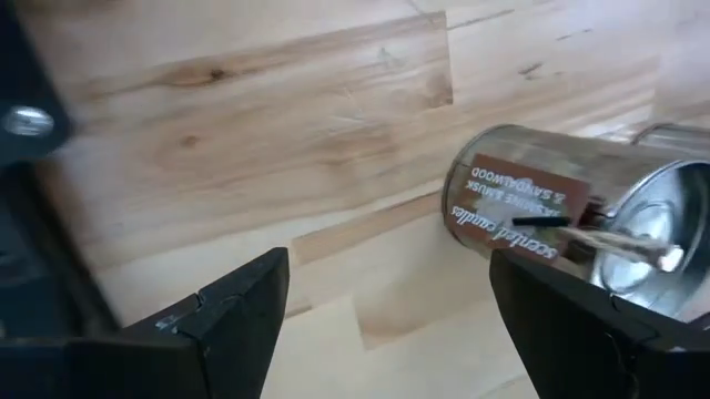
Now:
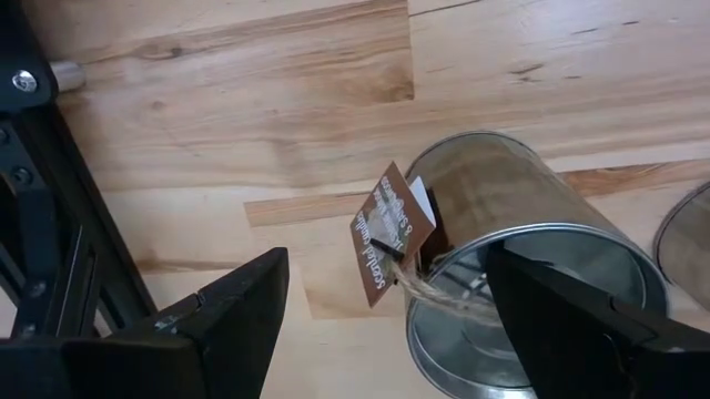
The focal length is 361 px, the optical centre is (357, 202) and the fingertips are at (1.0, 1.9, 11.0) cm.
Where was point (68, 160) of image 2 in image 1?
[56, 235]
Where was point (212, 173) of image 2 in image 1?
[255, 212]
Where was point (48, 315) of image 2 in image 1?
out of view
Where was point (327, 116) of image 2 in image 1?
[379, 129]
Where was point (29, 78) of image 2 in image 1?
[34, 118]
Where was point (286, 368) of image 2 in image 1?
out of view
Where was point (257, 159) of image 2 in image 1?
[310, 185]
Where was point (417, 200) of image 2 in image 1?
[550, 172]
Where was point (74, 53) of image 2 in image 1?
[69, 87]
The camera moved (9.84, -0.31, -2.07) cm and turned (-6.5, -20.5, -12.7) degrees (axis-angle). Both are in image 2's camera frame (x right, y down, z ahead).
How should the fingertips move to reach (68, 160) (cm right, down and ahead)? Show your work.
Match in image 1: (56, 235)
Lens distortion: small
Corrected for the turn = (56, 235) rotated by (6.5, 20.5, 12.7) degrees = (233, 149)
Parallax in x = 233 - 68 = 165 px
Pixels from centre = 233 - 357 = -124 px
Depth = (focal length * move right - pixels from centre * move ahead) / parallax = (361 * 9.84 - (-124) * (-2.07)) / 165 = (3552.24 - 256.68) / 165 = 3295.56 / 165 = 20.0 cm
Right of the camera ≈ -16.3 cm
Down from the camera ≈ -2.4 cm
Offset = (right, down, depth) - fingertips = (-16.3, -2.4, 20.0) - (1.0, 1.9, 11.0) = (-17.3, -4.3, 9.0) cm
Between the fingers? no
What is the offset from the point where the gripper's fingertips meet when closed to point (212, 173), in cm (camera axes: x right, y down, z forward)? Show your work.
Match in image 1: (255, 212)
Lens distortion: small
Corrected for the turn = (255, 212) rotated by (6.5, 20.5, 12.7) degrees = (391, 163)
Parallax in x = 391 - 212 = 179 px
Pixels from centre = 391 - 357 = 34 px
Depth = (focal length * move right - pixels from centre * move ahead) / parallax = (361 * 9.84 - 34 * (-2.07)) / 179 = (3552.24 - (-70.38)) / 179 = 3622.62 / 179 = 20.2 cm
Right of the camera = (x - centre x) * depth / focal length = (212 - 357) * 20.2 / 361 = -8.1 cm
Down from the camera = (y - centre y) * depth / focal length = (173 - 202) * 20.2 / 361 = -1.6 cm
Offset = (right, down, depth) - fingertips = (-8.1, -1.6, 20.2) - (1.0, 1.9, 11.0) = (-9.1, -3.5, 9.2) cm
Between the fingers? no
